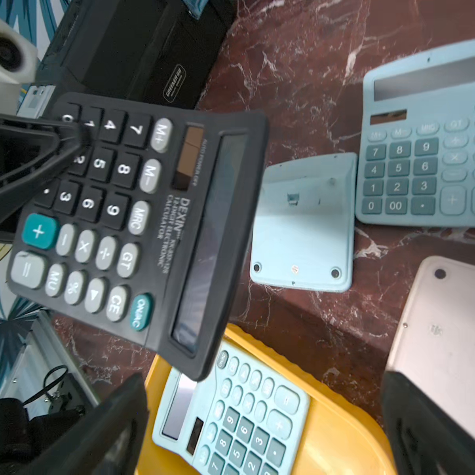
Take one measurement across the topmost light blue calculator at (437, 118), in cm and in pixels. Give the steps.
Physical size ≈ 14.8 cm
Endpoints: (433, 225), (441, 47)
Apparent size = √((441 − 433)² + (225 − 47)²) = 178 px
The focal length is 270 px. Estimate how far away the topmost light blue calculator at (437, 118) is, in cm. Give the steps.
Distance = focal length × physical size ÷ apparent size = 270 × 14.8 ÷ 178 = 22.4 cm
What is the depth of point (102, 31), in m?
0.357
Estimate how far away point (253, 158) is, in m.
0.119
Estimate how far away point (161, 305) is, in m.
0.132
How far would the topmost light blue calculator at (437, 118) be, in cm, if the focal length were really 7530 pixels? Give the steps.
Distance = focal length × physical size ÷ apparent size = 7530 × 14.8 ÷ 178 = 626.1 cm
